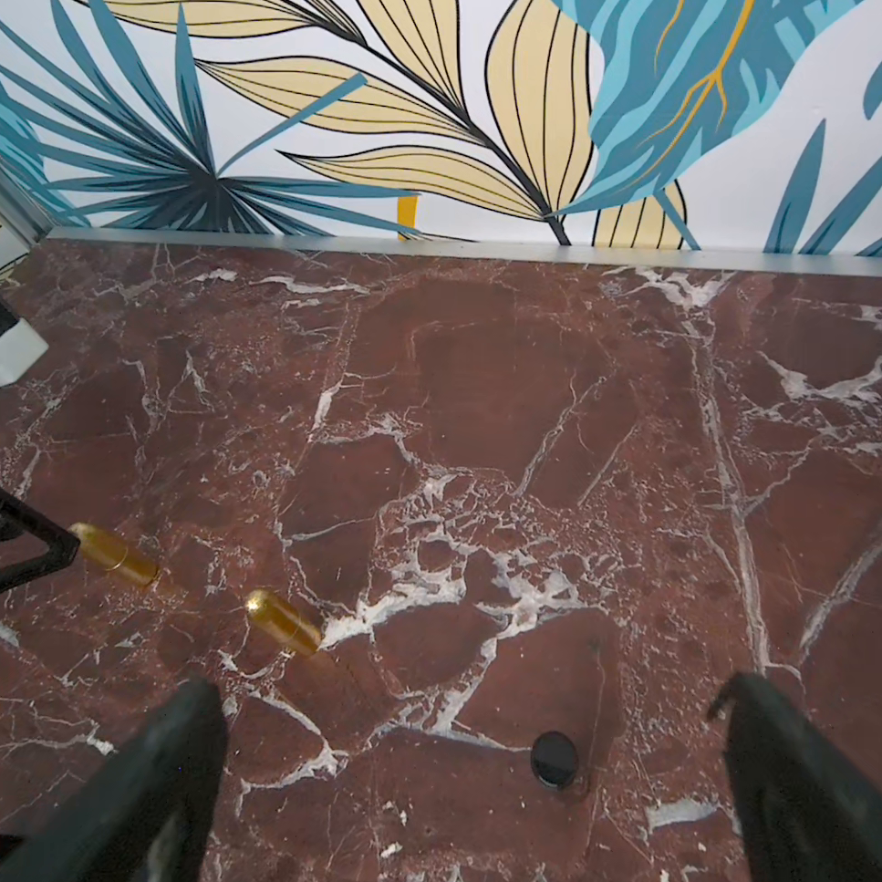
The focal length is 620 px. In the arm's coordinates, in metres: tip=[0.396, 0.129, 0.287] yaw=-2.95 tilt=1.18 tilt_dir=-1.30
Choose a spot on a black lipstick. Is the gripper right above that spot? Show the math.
Black lipstick: at (554, 755)
Spot straight below the gripper: (578, 859)
Gap right in the picture ~ -0.003 m
Gap up in the picture ~ 0.027 m
Picture right, in the arm's axes = (cos(yaw), sin(yaw)) = (cos(-2.95), sin(-2.95)) = (-0.982, -0.190)
Picture up, in the arm's axes = (-sin(yaw), cos(yaw)) = (0.190, -0.982)
Move = gap right * picture right + gap up * picture up = -0.003 * (-0.982, -0.190) + 0.027 * (0.190, -0.982) = (0.008, -0.026) m
Goal = tip + move = (0.396, 0.129) + (0.008, -0.026) = (0.404, 0.103) m
Distance to move = sqrt(0.008**2 + (-0.026)**2) = 0.027 m
Lined up (within 0.02 m)? 0.027 >= 0.02, so no
